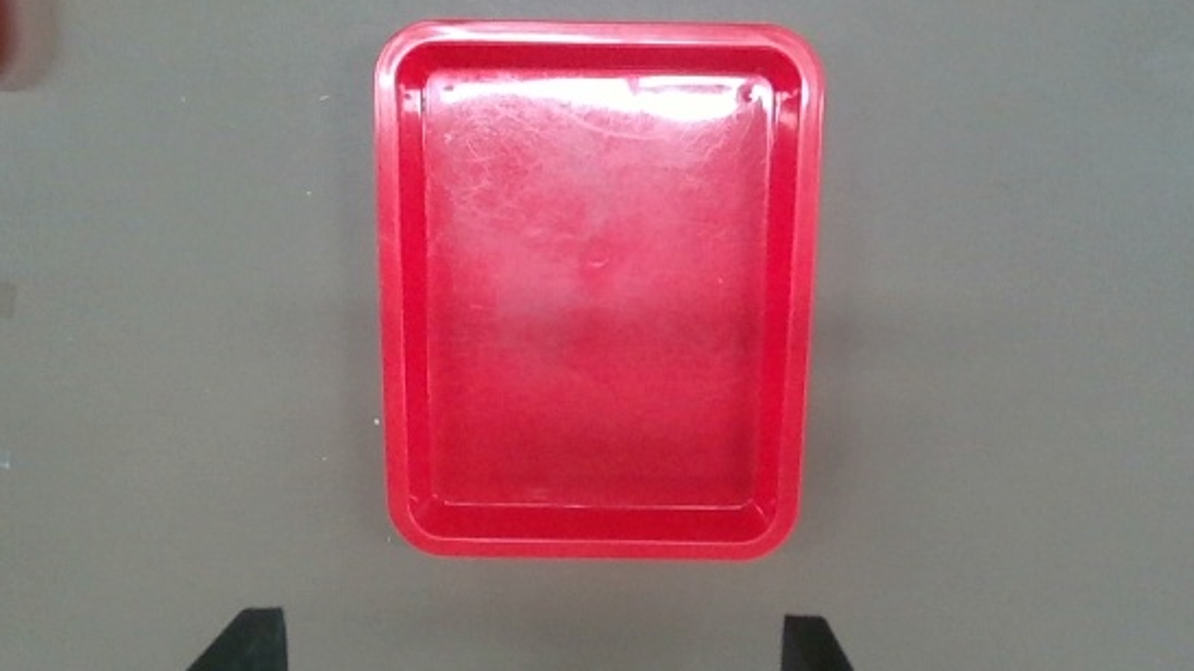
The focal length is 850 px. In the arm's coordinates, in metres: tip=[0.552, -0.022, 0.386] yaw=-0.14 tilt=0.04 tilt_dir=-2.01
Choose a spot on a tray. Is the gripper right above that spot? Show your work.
Tray: pixel (600, 190)
Where the gripper would land: (582, 326)
Offset right in the picture ≈ 0.012 m
Offset up in the picture ≈ 0.088 m
Picture right, in the arm's axes = (cos(yaw), sin(yaw)) = (cos(-0.14), sin(-0.14)) = (0.990, -0.140)
Picture up, in the arm's axes = (-sin(yaw), cos(yaw)) = (0.140, 0.990)
Move = offset right × picture right + offset up × picture up = 0.012 × (0.990, -0.140) + 0.088 × (0.140, 0.990) = (0.024, 0.085) m
New position = tip + move = (0.552, -0.022) + (0.024, 0.085) = (0.576, 0.063) m
Distance to move = √(0.024² + 0.085²) = 0.088 m
Lined up (within 0.02 m)? 0.088 ≥ 0.02, so no
